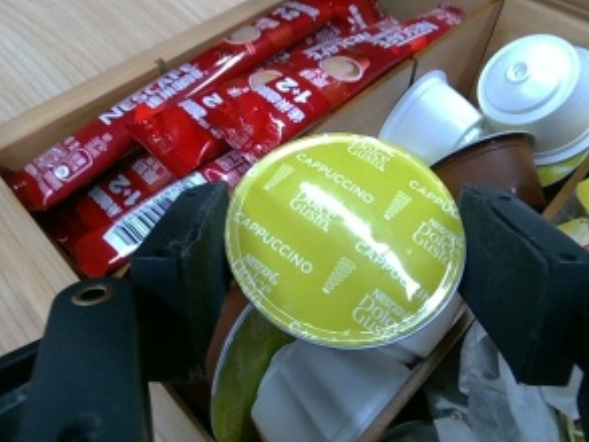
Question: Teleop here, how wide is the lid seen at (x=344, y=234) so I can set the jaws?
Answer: ~0.046 m.

